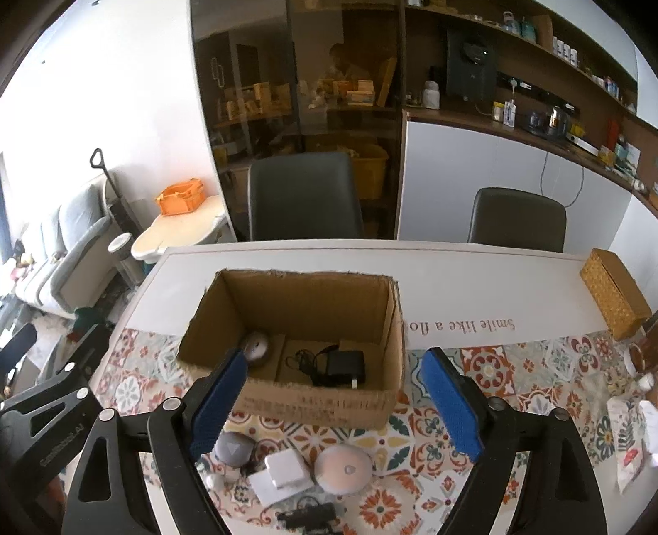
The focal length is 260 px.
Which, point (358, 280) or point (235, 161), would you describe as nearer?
point (358, 280)

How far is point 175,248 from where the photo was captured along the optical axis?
66.3 centimetres

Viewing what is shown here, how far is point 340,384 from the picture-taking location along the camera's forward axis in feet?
1.09

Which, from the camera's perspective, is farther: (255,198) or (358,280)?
(255,198)

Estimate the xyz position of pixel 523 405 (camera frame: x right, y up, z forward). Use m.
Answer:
(0.313, -0.216, 0.276)

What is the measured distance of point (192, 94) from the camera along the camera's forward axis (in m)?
1.10

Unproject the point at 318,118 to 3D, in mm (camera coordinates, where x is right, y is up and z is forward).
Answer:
(-48, 634, 957)

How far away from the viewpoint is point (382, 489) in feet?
0.75

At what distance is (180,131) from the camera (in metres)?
1.25

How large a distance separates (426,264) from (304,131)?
81.0cm

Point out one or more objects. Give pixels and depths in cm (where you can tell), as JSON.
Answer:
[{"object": "small black gadget", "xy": [307, 516]}, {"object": "white card", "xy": [284, 475], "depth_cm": 22.0}, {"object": "patterned tile mat", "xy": [517, 371], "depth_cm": 32.4}, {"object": "open cardboard box", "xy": [314, 406], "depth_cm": 23.1}, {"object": "grey mouse", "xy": [256, 348], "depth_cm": 36.5}, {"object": "wicker box", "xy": [615, 298]}]

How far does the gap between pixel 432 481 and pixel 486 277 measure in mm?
433

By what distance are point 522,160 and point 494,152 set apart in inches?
5.71

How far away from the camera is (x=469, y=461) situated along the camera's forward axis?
0.24m

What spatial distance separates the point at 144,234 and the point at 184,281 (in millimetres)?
1095

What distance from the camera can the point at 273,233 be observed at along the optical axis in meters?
0.92

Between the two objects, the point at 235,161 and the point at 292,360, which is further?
the point at 235,161

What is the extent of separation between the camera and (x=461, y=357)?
0.36 m
